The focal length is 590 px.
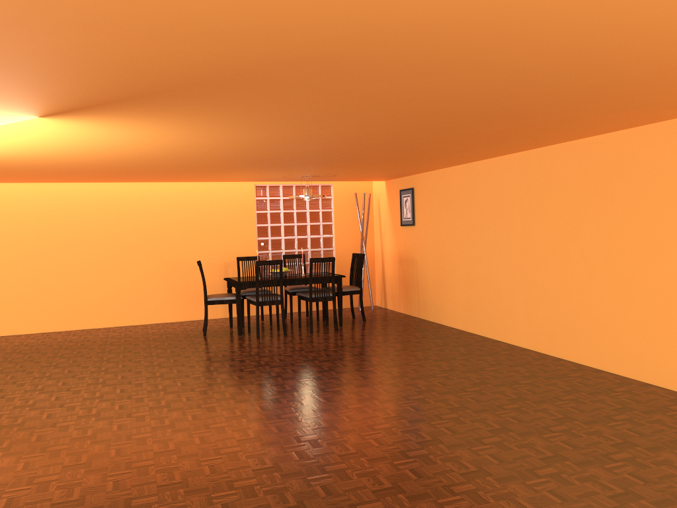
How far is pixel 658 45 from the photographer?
6.86ft

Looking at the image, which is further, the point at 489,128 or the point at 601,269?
the point at 601,269

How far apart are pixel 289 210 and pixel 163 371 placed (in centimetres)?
354

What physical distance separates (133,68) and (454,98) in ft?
4.90

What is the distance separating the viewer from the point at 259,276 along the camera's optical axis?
6.52 meters

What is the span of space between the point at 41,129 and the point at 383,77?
206 cm

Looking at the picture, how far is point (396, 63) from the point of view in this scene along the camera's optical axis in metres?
2.20

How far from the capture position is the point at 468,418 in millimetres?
3336

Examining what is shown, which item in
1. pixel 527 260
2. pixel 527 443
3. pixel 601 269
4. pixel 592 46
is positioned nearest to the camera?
pixel 592 46

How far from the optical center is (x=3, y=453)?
303cm

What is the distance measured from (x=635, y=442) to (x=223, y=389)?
2.58m

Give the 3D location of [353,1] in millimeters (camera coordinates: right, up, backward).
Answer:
(40, 683, -1588)

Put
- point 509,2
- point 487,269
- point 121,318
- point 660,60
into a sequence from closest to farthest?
point 509,2, point 660,60, point 487,269, point 121,318

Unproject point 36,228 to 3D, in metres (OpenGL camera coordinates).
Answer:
(-3.52, 0.30, -6.82)

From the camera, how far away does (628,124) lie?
149 inches

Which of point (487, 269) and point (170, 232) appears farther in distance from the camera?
point (170, 232)

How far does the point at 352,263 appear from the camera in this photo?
7126 millimetres

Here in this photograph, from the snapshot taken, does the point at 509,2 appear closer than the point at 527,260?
Yes

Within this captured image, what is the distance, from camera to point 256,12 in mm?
1645

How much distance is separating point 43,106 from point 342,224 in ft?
18.2

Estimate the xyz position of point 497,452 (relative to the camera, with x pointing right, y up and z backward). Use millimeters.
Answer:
(767, -956, -2830)

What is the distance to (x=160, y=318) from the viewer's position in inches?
288

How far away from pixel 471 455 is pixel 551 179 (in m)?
2.71
